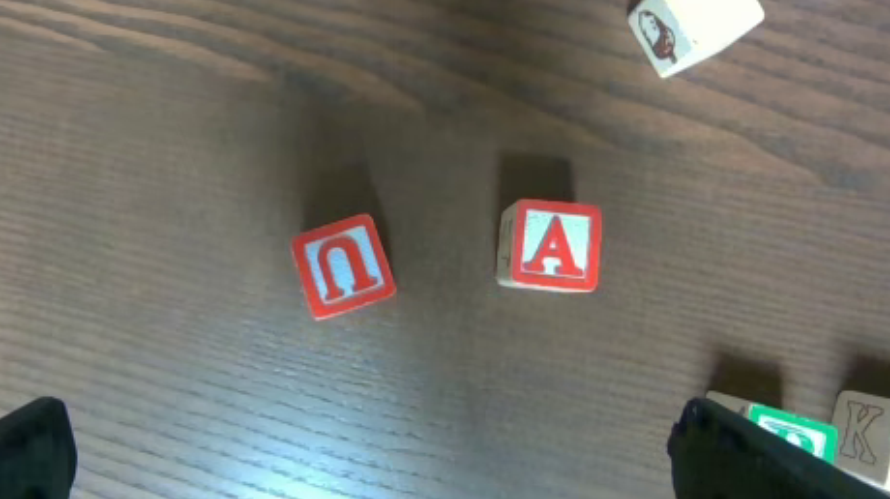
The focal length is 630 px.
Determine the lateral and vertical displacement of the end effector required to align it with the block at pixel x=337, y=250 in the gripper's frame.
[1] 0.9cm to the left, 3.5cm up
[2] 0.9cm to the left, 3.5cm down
[2]
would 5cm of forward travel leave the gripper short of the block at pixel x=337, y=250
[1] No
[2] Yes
[2]
